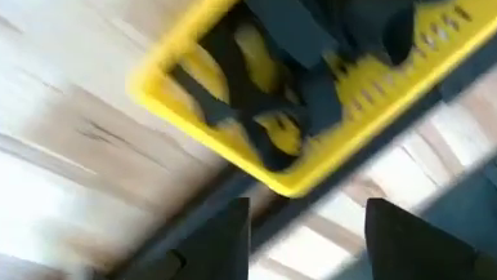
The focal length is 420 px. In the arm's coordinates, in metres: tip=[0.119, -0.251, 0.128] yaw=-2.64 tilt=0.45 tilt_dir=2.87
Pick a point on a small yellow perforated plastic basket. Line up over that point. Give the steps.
Small yellow perforated plastic basket: pixel (379, 89)
Where the gripper would land: (208, 31)
Offset right in the image: about 0.085 m
Offset up in the image: about -0.035 m
Image right, in the arm's axes = (cos(yaw), sin(yaw)) = (cos(-2.64), sin(-2.64)) = (-0.877, -0.481)
Image up, in the arm's axes = (-sin(yaw), cos(yaw)) = (0.481, -0.877)
Move = offset right * image right + offset up * image up = 0.085 * (-0.877, -0.481) + (-0.035) * (0.481, -0.877) = (-0.091, -0.010) m
Target = tip + move = (0.119, -0.251) + (-0.091, -0.010) = (0.028, -0.261) m
Distance to move = sqrt((-0.091)^2 + (-0.010)^2) = 0.092 m
Lined up before moving (within 0.02 m)? 0.092 >= 0.02, so no
